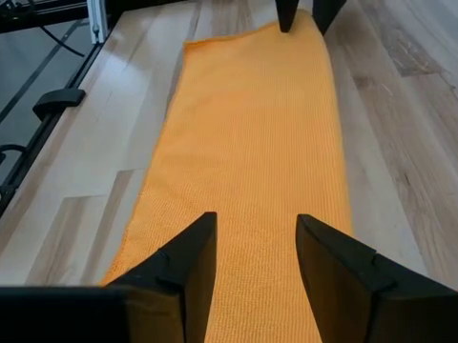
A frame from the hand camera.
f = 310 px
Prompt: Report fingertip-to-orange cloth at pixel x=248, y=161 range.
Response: approximately 15.2 cm

